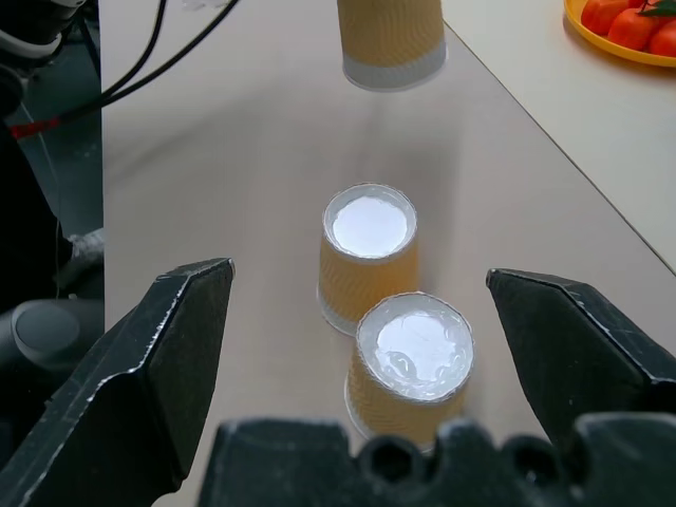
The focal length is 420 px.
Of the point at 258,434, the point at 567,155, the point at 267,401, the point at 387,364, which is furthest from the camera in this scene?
the point at 567,155

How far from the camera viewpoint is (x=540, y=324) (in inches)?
3.14

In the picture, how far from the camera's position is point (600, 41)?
426 mm

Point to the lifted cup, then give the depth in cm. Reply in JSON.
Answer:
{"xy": [391, 36], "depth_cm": 27.1}

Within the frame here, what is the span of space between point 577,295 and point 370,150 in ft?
1.03

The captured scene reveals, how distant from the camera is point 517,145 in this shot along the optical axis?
37.0 centimetres

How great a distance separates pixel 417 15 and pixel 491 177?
5.74 inches

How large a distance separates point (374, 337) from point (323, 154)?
0.722 ft

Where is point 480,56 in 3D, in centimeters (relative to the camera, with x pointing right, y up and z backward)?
(15.9, 21.3, -45.0)

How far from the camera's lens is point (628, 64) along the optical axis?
1.391 ft

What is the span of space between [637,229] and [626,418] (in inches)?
12.73

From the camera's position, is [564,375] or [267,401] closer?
[564,375]

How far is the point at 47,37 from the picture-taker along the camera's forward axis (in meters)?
0.32

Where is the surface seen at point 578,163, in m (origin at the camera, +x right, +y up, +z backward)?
(0.209, 0.076, -0.354)

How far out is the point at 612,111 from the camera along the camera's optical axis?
0.39 m

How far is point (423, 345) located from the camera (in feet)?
0.61

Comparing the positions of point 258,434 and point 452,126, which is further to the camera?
point 452,126

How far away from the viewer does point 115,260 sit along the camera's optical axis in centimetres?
32.0
